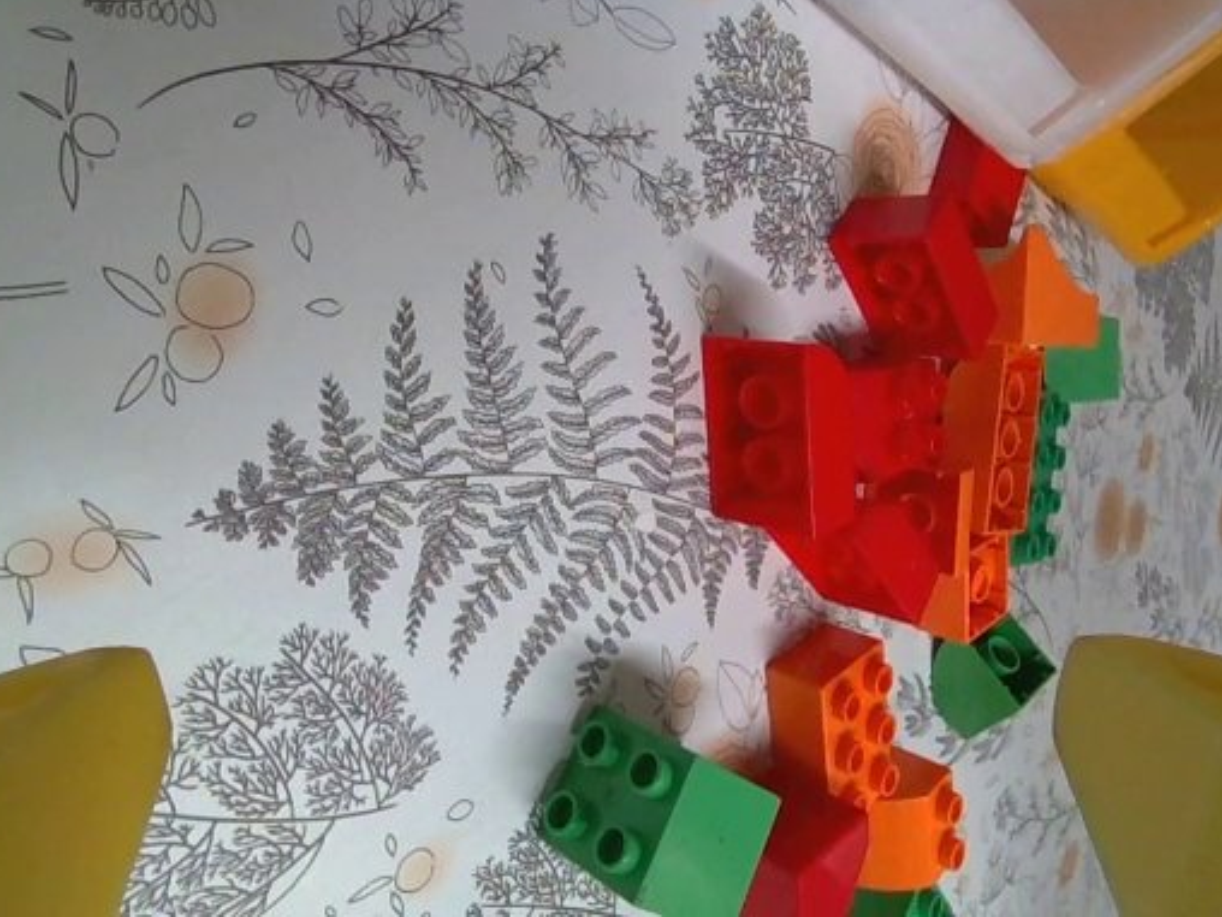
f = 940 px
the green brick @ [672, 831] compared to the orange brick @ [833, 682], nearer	green brick
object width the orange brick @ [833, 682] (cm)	3.5
